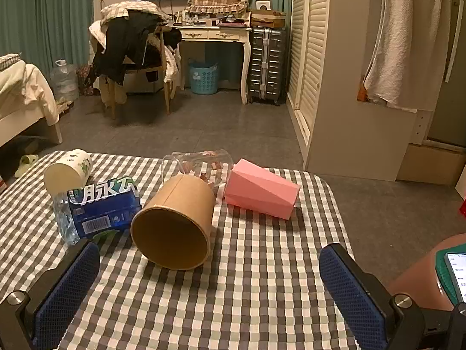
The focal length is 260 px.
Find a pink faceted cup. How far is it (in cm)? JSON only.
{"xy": [260, 188], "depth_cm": 34.8}
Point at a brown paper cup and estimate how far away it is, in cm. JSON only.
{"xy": [175, 224], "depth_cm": 33.6}
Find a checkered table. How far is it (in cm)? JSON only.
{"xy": [211, 329], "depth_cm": 22.3}
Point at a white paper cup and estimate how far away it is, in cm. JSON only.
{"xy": [67, 171], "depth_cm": 35.3}
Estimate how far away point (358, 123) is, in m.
1.19
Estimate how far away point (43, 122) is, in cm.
156.7
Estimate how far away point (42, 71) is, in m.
2.94
